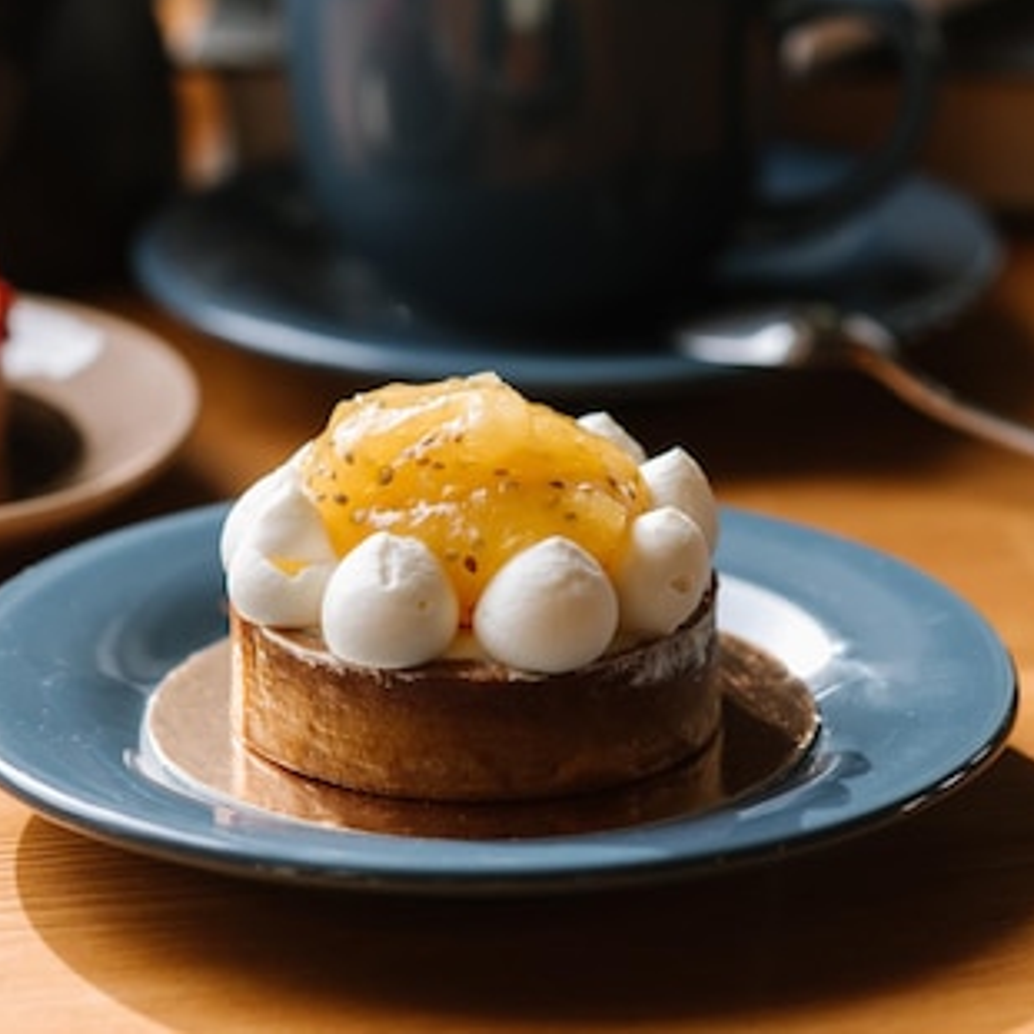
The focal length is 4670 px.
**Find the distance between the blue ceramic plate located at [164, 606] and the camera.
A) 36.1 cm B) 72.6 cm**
B

